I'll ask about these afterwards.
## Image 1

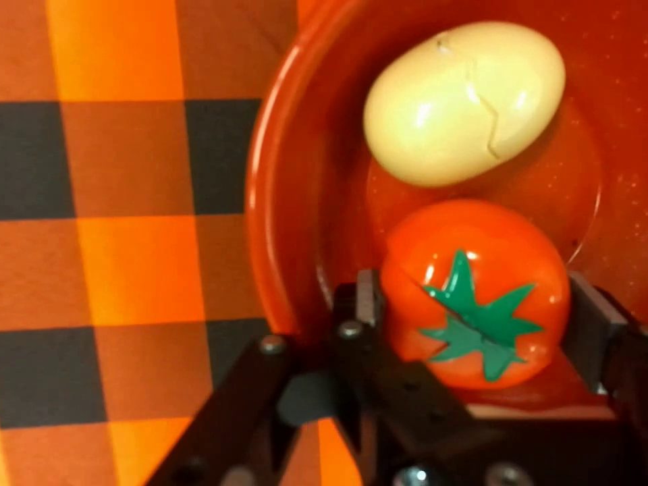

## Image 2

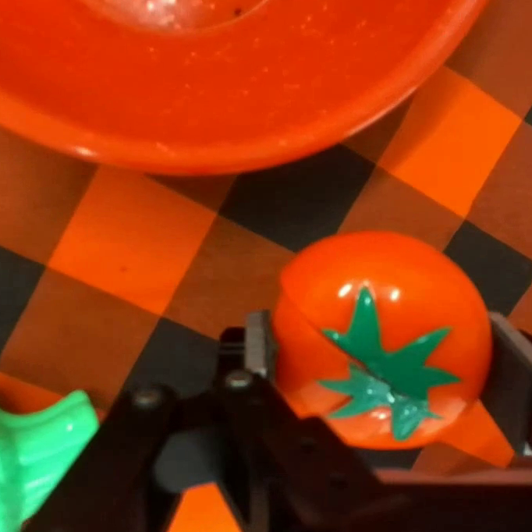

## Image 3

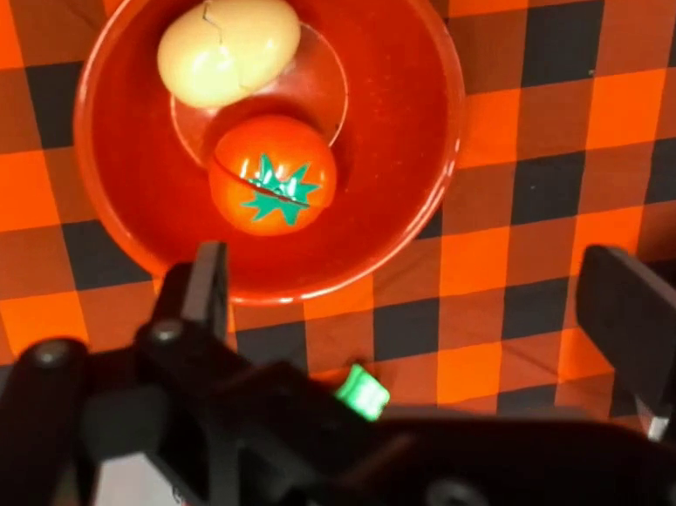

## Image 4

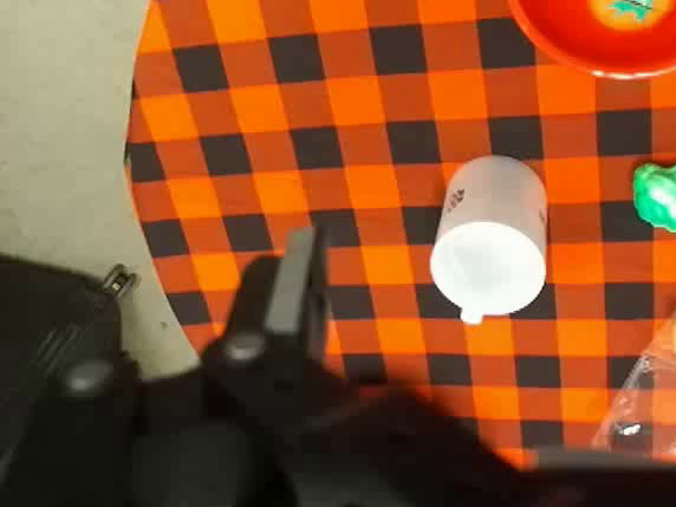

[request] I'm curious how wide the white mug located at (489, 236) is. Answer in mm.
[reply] around 79 mm
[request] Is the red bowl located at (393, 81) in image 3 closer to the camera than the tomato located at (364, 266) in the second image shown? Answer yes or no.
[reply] no
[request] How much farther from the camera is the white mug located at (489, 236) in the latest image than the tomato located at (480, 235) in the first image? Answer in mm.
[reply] 473 mm
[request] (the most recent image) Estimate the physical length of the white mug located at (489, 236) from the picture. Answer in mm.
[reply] around 130 mm
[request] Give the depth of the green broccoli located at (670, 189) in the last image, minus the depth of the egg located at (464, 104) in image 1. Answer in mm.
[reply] 511 mm
